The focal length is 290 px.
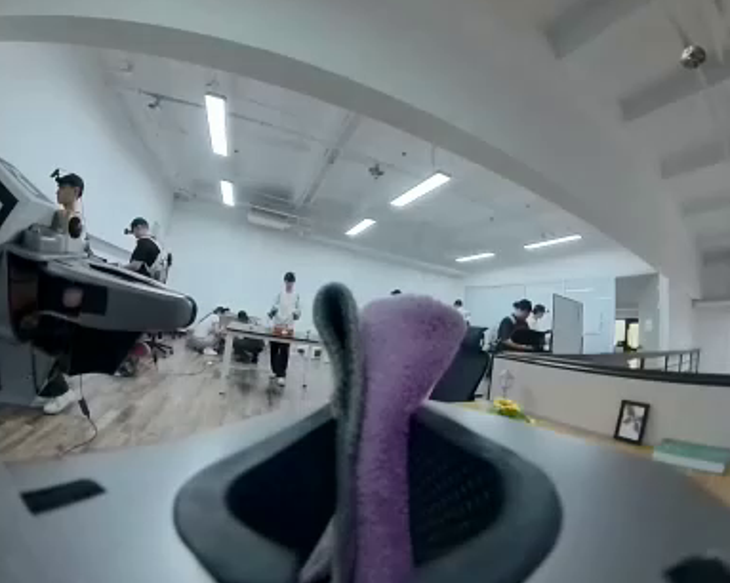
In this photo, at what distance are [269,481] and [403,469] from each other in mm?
46

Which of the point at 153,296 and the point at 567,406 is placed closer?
the point at 153,296

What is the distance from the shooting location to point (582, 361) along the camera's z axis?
866 millimetres

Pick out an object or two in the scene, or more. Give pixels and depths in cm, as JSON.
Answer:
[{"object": "cloth", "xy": [376, 460], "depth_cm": 9.0}]

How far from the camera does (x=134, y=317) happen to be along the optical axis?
155 mm

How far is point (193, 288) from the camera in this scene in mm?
4620

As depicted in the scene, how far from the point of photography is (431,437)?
0.084 metres

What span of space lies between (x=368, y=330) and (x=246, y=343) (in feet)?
15.458

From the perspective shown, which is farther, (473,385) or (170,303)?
(473,385)

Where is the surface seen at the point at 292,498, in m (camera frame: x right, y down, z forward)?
(-0.021, 0.061, 0.076)

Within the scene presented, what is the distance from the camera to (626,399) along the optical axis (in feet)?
2.239

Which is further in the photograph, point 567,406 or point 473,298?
point 473,298

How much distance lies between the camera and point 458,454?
2.89 inches

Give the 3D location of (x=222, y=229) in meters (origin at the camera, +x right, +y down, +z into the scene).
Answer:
(-2.560, -1.061, 4.740)

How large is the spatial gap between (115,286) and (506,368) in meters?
1.254

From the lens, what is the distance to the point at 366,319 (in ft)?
0.313

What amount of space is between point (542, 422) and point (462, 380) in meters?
0.562

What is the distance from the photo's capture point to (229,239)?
4.789m
